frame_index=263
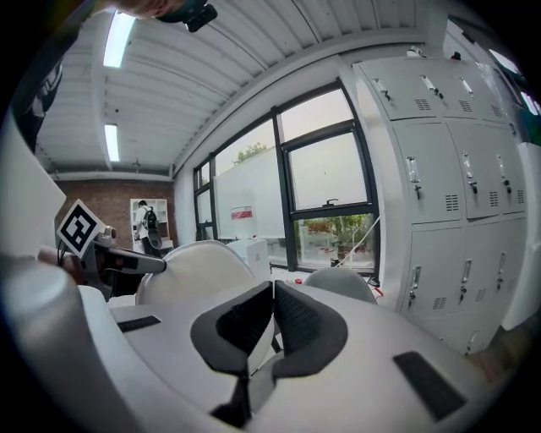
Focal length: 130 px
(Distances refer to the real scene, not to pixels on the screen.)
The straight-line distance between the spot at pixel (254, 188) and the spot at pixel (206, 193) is 1.5m.
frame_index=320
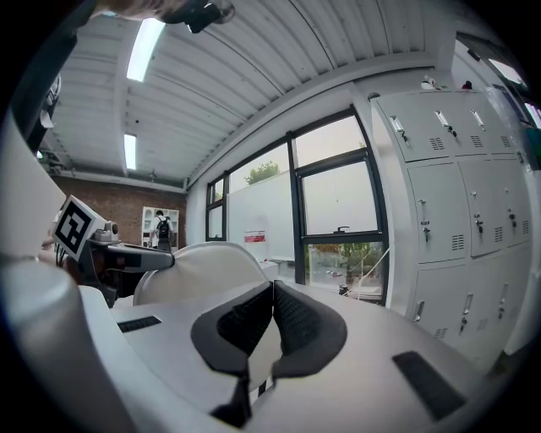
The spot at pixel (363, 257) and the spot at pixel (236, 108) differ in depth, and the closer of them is the spot at pixel (363, 257).
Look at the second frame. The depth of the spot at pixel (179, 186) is 3.6m.
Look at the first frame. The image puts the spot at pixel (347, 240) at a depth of 1.2m.
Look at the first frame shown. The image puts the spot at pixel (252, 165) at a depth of 1.9m.
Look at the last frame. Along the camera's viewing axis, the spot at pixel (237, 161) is 2.5m out.
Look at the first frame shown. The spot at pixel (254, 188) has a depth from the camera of 1.9m.
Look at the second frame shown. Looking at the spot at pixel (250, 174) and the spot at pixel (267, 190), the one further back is the spot at pixel (250, 174).
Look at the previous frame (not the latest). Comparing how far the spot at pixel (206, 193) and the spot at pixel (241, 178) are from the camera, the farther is the spot at pixel (206, 193).
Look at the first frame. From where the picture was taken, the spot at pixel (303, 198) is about 1.5m away.
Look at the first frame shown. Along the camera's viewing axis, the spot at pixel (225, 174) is 2.3m out.
